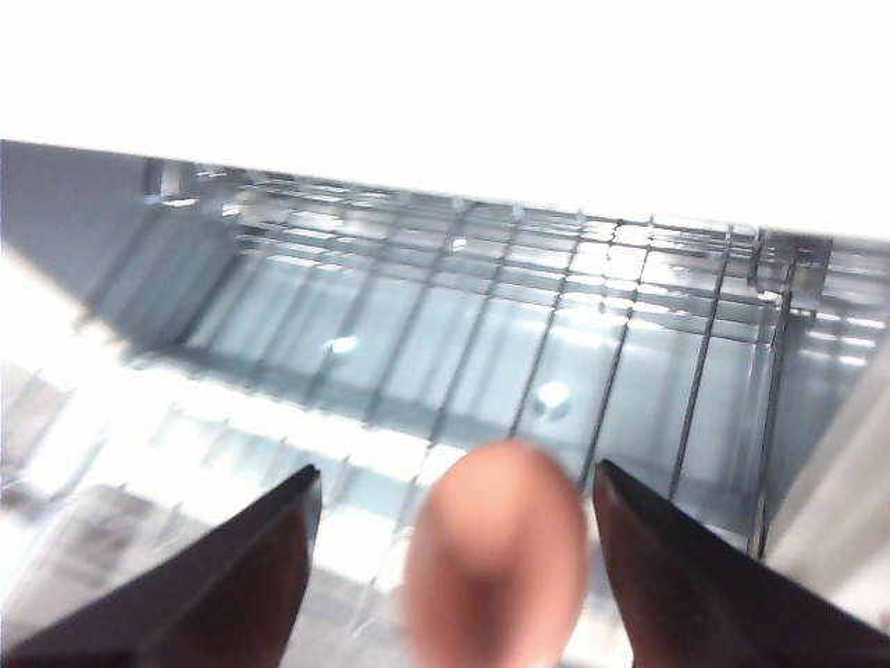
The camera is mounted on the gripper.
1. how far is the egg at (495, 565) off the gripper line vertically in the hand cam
Offset is 0.017 metres down.
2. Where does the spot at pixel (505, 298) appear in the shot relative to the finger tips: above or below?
The spot at pixel (505, 298) appears above the finger tips in the shot.
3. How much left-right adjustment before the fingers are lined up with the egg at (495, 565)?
Looks like 0.007 metres to the right.
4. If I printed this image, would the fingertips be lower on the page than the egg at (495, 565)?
No.
